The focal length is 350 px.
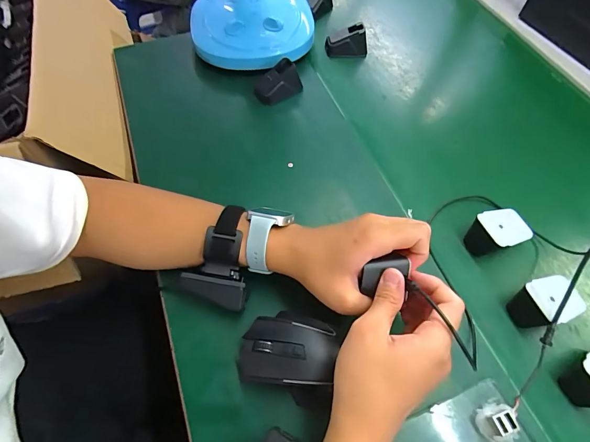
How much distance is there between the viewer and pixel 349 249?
30.5 cm

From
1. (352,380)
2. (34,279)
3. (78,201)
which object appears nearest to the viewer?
(352,380)

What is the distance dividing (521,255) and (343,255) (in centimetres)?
24.3

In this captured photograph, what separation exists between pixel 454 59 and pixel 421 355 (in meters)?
0.688

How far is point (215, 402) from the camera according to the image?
329mm

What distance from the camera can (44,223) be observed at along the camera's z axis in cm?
31.1

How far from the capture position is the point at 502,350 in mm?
369

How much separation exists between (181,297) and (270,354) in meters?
0.120

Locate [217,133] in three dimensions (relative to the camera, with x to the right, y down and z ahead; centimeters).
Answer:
(-11.5, -12.9, 51.7)

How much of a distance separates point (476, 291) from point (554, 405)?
123 mm

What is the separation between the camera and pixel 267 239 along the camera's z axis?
34.1cm

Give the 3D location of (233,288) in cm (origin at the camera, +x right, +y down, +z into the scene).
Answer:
(-6.1, 6.8, 34.8)

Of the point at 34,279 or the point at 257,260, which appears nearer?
the point at 257,260

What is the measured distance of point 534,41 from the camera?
621 millimetres

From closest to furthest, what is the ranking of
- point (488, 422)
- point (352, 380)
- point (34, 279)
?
1. point (352, 380)
2. point (488, 422)
3. point (34, 279)

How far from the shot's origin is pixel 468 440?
0.308m

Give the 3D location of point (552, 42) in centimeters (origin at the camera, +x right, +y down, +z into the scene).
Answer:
(45.1, -31.4, 61.4)

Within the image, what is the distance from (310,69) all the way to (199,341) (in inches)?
17.42

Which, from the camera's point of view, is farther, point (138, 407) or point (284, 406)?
point (138, 407)

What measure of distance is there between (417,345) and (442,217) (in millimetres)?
214

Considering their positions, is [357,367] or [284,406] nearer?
[357,367]

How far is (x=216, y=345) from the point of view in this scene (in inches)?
13.98

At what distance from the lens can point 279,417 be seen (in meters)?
0.318
